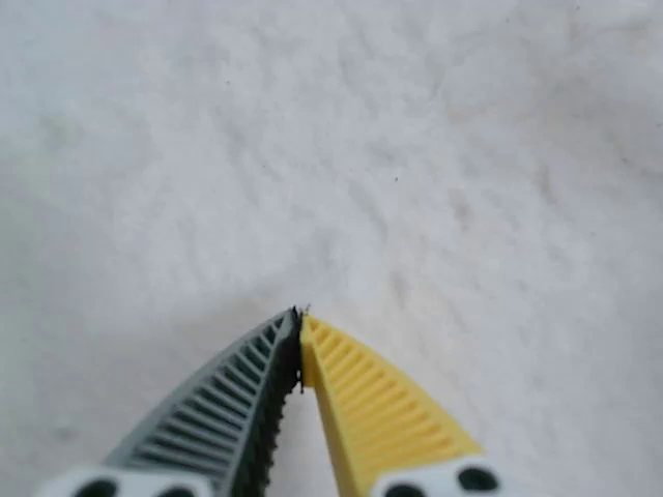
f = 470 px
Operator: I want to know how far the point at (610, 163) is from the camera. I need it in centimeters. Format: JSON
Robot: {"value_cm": 15}
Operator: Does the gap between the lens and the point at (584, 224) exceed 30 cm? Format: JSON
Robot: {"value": false}
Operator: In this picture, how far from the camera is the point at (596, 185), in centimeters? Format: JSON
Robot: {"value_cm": 15}
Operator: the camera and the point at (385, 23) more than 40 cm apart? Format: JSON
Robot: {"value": false}
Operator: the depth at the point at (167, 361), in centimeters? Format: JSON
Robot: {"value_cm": 15}
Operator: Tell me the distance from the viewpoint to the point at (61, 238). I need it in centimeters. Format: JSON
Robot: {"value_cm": 16}
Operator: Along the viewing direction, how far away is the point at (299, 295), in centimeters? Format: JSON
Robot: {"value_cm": 15}
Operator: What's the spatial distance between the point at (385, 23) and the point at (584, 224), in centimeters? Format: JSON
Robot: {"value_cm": 9}
